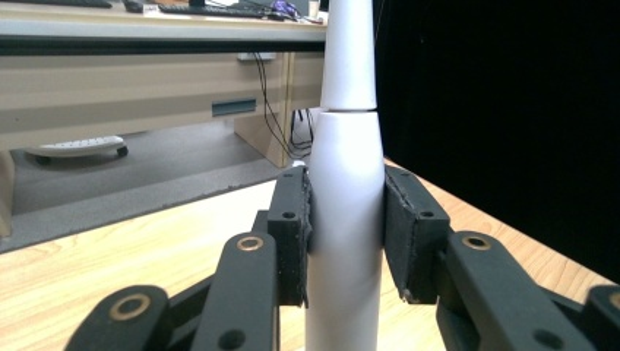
I'd like to know the distance between the white electric toothbrush at (350, 182) and the point at (571, 34).
=> 100.6 cm
I'd like to know the distance between the point at (142, 94) and the point at (499, 185).
=> 130.7 cm
I'd like to know the distance between the point at (91, 179) and the point at (259, 149).
=> 85.9 cm
I'd like to know the distance between the point at (133, 224) and the point at (230, 263).
=> 36.9 cm
So how far away from us is the white electric toothbrush at (350, 182) in this picture?
=> 8.7 cm
